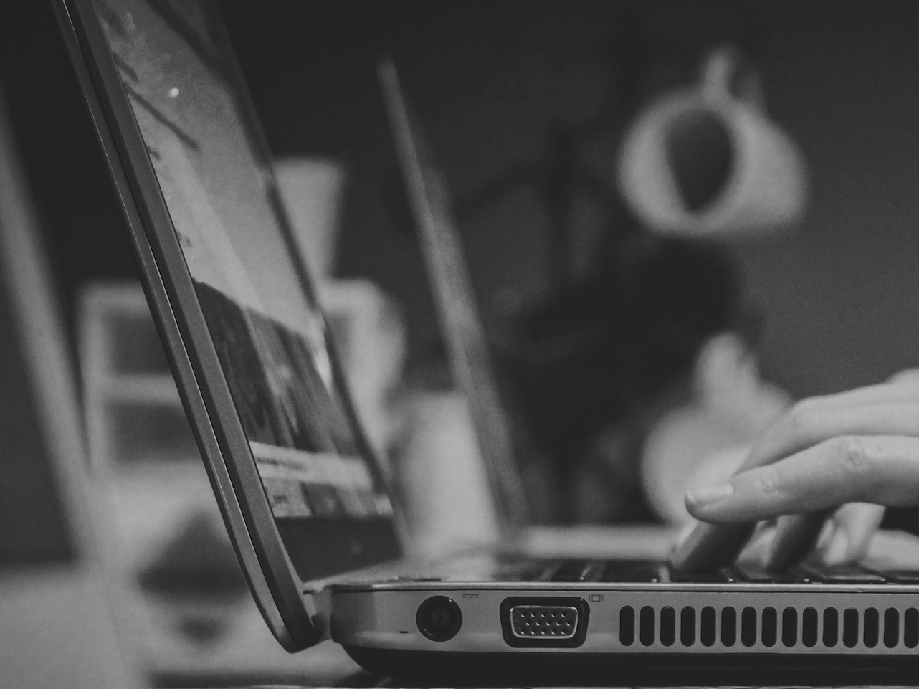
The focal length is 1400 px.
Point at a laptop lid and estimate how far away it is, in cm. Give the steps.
Pixel: (454, 304)
Edges: (385, 59), (514, 540)
Span in the image = sqrt((514 - 385)^2 + (540 - 59)^2) = 498 px
True span: about 20.3 cm
Distance = focal length * true span / span in the image = 1400 * 20.3 / 498 = 57.1 cm
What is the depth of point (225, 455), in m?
0.228
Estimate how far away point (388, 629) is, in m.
0.227
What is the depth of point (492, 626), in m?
0.228
